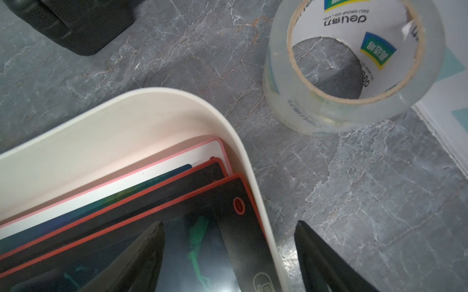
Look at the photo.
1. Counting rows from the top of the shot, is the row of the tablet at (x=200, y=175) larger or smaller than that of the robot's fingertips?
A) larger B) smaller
B) smaller
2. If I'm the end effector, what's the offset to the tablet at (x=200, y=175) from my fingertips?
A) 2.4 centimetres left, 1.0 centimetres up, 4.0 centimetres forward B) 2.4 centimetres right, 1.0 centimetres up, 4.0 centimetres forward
A) 2.4 centimetres left, 1.0 centimetres up, 4.0 centimetres forward
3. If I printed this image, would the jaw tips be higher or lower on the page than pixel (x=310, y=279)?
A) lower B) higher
B) higher
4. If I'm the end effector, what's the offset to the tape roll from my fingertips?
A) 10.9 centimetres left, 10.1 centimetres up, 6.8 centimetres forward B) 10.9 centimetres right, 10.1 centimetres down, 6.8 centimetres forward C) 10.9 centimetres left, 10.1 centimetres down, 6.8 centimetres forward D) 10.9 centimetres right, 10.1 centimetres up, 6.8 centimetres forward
D) 10.9 centimetres right, 10.1 centimetres up, 6.8 centimetres forward
